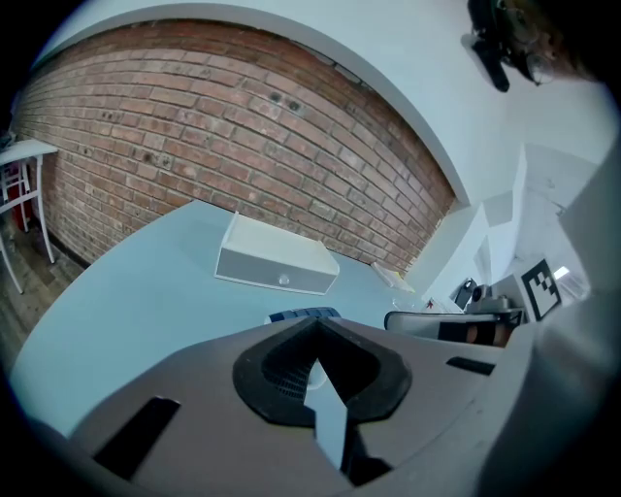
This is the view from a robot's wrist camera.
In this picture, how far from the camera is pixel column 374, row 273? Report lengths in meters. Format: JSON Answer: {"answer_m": 0.698}
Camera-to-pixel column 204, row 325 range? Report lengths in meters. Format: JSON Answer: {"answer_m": 0.153}
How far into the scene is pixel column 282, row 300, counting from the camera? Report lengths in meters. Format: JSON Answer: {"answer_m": 0.268}
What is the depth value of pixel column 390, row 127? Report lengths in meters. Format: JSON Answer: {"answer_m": 0.468}
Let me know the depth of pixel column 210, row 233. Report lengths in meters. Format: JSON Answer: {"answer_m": 0.323}
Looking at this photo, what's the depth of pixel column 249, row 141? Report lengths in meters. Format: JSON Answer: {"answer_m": 0.401}
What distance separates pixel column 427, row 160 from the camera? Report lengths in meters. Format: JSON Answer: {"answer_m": 0.569}
